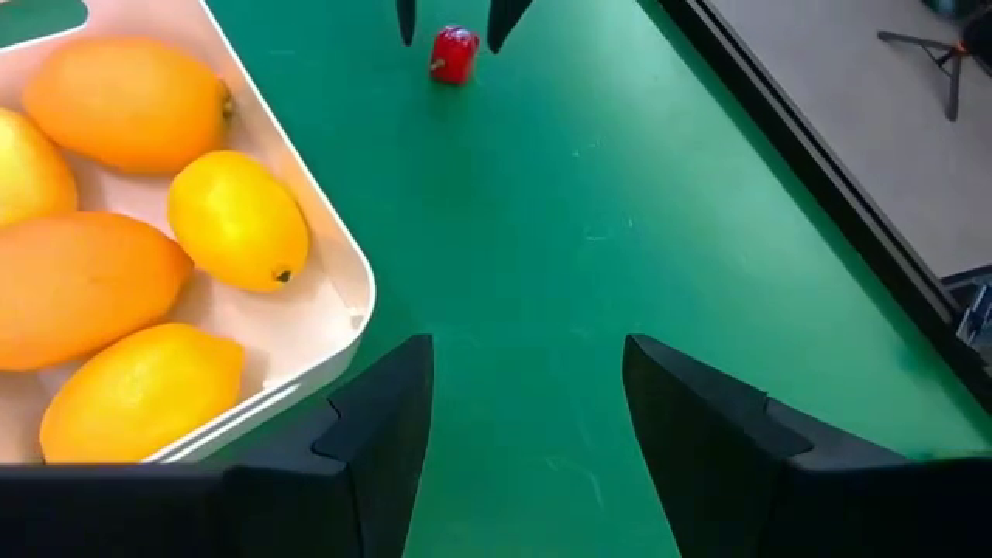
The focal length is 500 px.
(1) If a person described the yellow lemon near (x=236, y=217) as being to the left of the yellow lemon-like round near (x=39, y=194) here, did they make an error?
Solution: yes
(2) Cropping away the half of the image without the orange near (x=126, y=99), which half would be kept, right or left?
Solution: left
(3) If the wrist turned the camera toward the yellow lemon-like round, would it be turning right or left?
Solution: left
(4) If a hand at the photo's centre retreats from the yellow lemon, does it go left or right?
Solution: right
